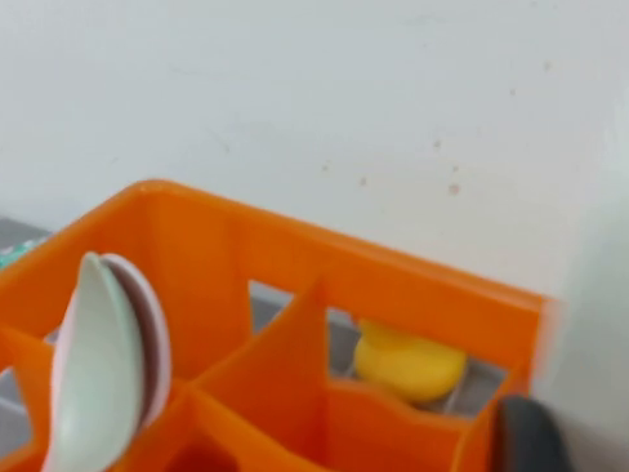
**At what distance from the camera does the surface at [102, 92] appear (inches)?**
Approx. 14 in.

**Please tell me the depth of the surface at [539, 124] as seen from the camera. [inches]**
Approx. 12 in.

**Quick one: depth of the surface at [375, 197] (inches)?**
Approx. 13 in.

**what is distance of the surface at [93, 57] to the camera
[inches]**
Approx. 14 in.

**What's the range from the camera to the surface at [128, 107] (inches)?**
Approx. 14 in.

**What distance is the surface at [450, 221] from the camera at (inches)?**
Approx. 13 in.

